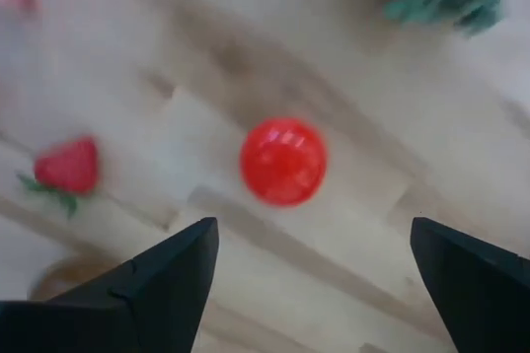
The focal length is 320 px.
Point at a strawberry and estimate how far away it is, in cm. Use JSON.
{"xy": [68, 165], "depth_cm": 18.1}
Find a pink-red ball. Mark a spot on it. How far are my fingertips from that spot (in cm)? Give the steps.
Where the fingertips would meet: pixel (324, 232), depth ≈ 10.9 cm
Pink-red ball: pixel (282, 161), depth ≈ 17.8 cm
Forward = object depth - fingertip depth = 17.8 - 10.9 = 6.9 cm
Right of the fingertips ≈ -1.7 cm
Down from the fingertips ≈ -2.8 cm
Distance = sqrt(forward^2 + right^2 + down^2) = sqrt(6.9^2 + (-1.7)^2 + (-2.8)^2) = 7.6 cm
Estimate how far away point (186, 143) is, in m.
0.21
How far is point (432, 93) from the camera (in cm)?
22.5
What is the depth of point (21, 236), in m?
0.21
